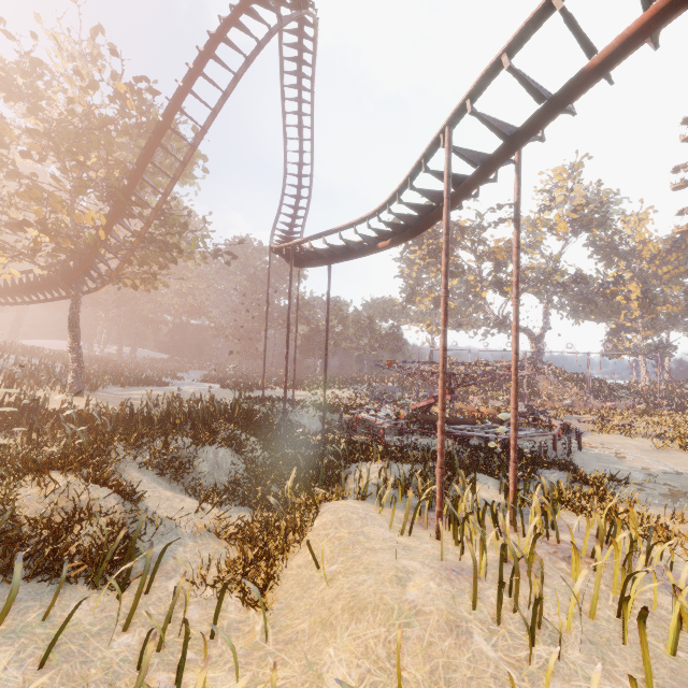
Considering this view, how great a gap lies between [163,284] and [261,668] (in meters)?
27.9

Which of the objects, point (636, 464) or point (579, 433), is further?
point (579, 433)

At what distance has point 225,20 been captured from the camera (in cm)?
1460

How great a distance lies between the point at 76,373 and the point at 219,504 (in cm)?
1684

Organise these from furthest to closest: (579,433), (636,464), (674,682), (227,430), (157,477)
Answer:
(579,433)
(636,464)
(227,430)
(157,477)
(674,682)

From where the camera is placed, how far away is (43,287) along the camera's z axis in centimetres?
2180

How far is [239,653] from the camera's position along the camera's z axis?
4809mm

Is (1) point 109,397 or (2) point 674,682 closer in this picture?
(2) point 674,682

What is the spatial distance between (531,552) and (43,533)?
8.53 metres

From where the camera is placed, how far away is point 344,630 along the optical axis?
4812 millimetres

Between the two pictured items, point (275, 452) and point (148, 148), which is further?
point (148, 148)

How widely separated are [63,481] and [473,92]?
1198 centimetres

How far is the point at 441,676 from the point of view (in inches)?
156

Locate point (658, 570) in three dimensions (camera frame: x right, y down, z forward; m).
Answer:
(6.52, 4.69, 7.14)

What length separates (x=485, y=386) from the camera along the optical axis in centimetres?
4550

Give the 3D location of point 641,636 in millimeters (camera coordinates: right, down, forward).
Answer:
(3341, 3293, 3867)

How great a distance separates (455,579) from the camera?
5.40 metres

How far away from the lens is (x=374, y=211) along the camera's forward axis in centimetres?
1241

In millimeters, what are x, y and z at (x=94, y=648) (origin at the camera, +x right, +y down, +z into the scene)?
(-3196, 3897, 4398)

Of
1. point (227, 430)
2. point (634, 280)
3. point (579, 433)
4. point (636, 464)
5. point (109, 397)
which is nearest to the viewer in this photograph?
point (227, 430)

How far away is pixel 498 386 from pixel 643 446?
27.4m

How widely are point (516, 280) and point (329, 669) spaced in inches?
329

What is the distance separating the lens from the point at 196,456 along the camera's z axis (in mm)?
10797
